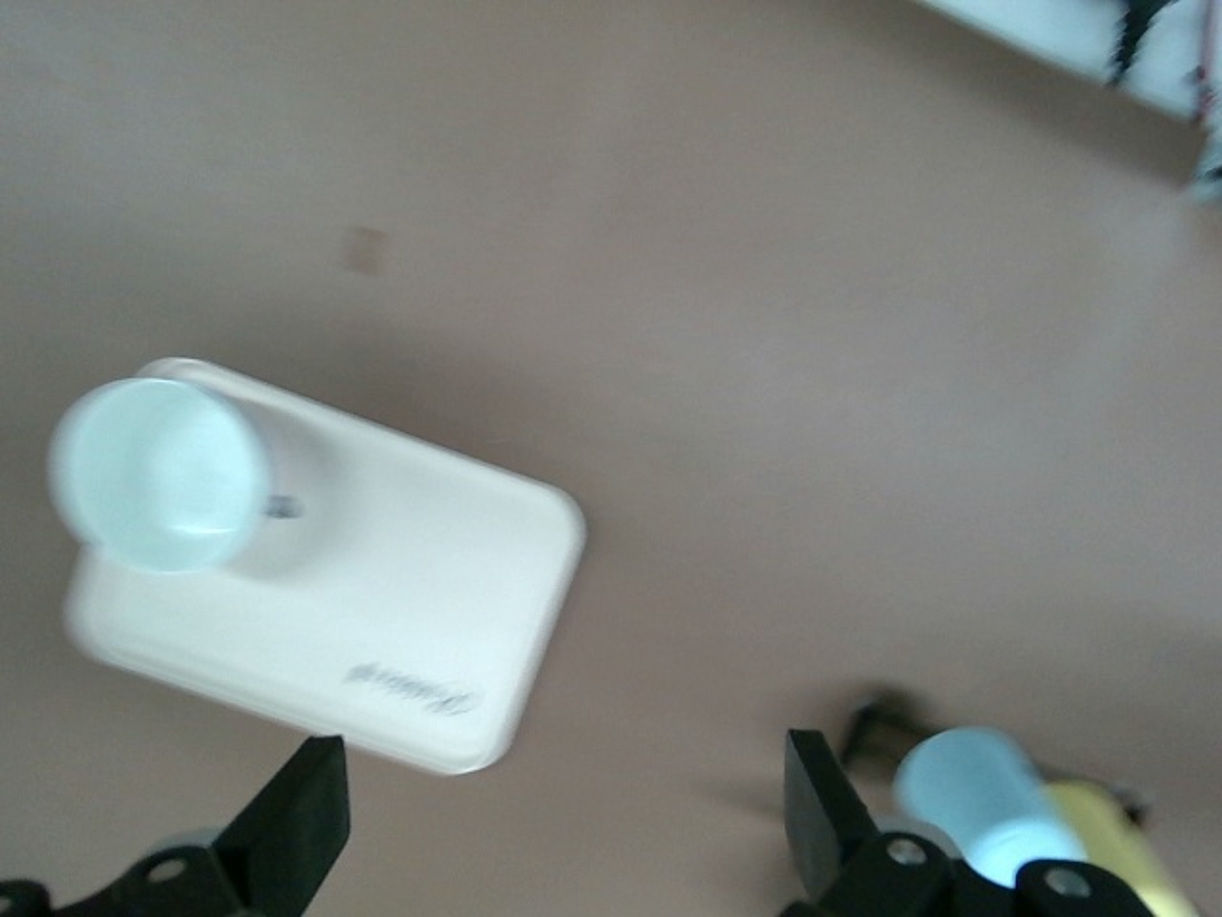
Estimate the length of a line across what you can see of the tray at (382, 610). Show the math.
Actual span ≈ 22.4 cm
Edges: (275, 716), (374, 425)
Span in the image = √((374 - 275)² + (716 - 425)²) = 307 px
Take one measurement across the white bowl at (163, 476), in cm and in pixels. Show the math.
Actual span ≈ 12.0 cm
Edges: (160, 379), (160, 572)
Span in the image = 572 - 379 = 193 px
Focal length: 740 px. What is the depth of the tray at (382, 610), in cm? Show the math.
Depth = focal length · actual span / span in the image = 740 · 22.4 / 307 = 54.0 cm
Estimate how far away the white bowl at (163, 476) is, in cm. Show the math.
Depth = focal length · actual span / span in the image = 740 · 12.0 / 193 = 46.0 cm
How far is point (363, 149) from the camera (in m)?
0.472
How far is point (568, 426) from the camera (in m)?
0.502
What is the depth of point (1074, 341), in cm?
49.9
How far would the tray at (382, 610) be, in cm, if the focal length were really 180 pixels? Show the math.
Depth = focal length · actual span / span in the image = 180 · 22.4 / 307 = 13.1 cm
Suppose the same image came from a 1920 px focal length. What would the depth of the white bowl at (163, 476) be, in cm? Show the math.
Depth = focal length · actual span / span in the image = 1920 · 12.0 / 193 = 119.4 cm
